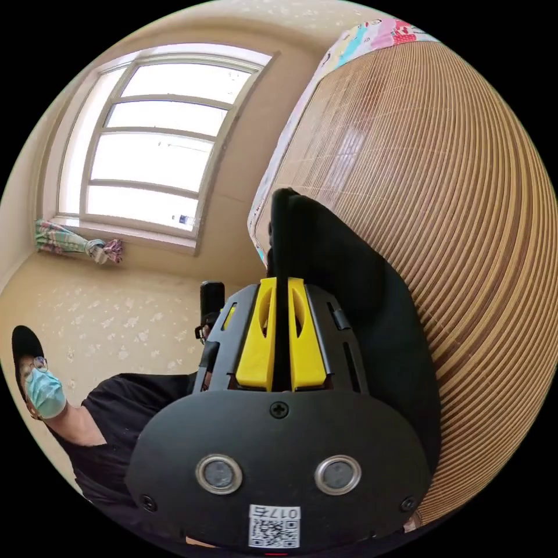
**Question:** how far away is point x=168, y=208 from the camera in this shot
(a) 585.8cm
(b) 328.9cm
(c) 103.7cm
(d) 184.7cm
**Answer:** (c)

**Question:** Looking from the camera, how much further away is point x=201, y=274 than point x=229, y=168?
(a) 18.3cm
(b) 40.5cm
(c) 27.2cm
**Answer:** (b)

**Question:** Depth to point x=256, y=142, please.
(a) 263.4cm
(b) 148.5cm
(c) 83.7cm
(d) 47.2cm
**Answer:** (c)

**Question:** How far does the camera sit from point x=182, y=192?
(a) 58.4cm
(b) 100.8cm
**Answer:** (b)

